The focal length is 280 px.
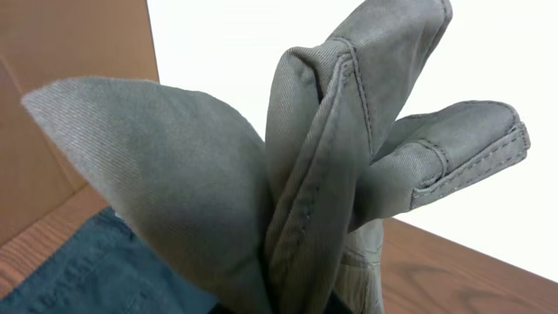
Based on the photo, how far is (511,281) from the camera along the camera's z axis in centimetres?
44.5

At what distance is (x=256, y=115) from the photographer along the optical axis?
0.522m

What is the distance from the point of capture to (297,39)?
41.4 cm

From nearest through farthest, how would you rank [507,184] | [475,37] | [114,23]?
[475,37] → [507,184] → [114,23]

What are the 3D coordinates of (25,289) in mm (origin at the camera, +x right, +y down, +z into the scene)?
(-227, 117, 250)

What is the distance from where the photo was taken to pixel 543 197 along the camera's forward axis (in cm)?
36.8

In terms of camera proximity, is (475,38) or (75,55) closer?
(475,38)

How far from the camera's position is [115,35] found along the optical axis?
43.6 cm

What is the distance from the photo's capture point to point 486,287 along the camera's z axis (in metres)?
0.431

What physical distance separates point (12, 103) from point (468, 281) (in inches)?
26.51

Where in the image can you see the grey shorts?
(314, 174)

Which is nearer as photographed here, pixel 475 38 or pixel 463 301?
pixel 475 38

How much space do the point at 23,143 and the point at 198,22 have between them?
303 mm

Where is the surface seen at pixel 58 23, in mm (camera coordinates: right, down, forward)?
(-285, -172, 358)

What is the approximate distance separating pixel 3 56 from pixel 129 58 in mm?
173

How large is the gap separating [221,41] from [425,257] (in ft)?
1.599

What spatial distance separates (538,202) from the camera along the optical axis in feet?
1.230

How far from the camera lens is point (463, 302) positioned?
40.8 cm
